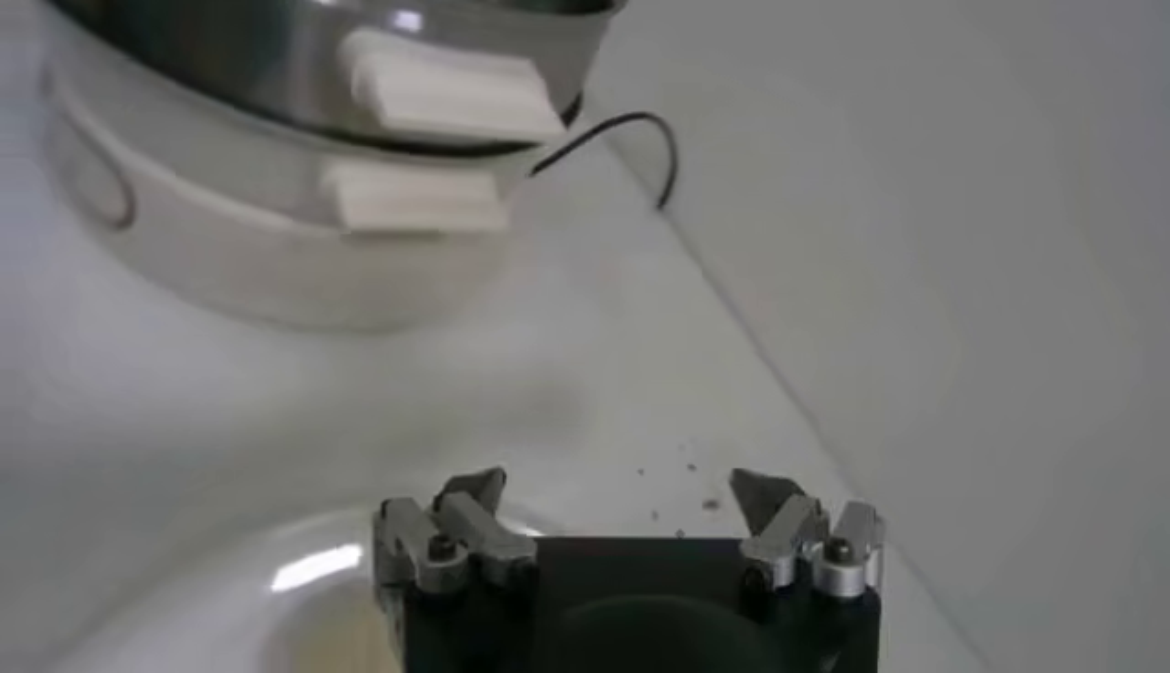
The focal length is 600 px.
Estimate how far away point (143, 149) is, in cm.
27.1
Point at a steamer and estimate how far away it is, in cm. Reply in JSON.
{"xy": [275, 167], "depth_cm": 26.3}
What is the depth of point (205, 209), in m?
0.28
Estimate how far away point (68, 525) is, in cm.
26.2
